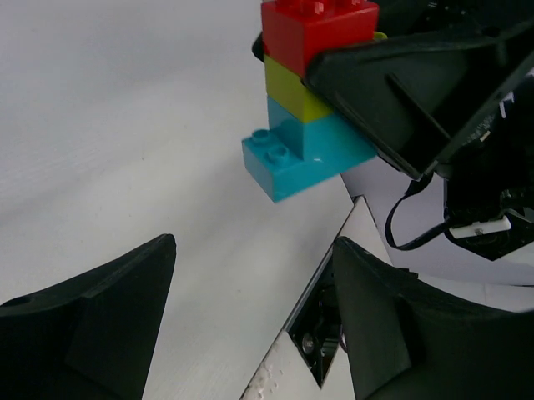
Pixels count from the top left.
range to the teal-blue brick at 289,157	14.6 cm
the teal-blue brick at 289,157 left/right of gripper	right
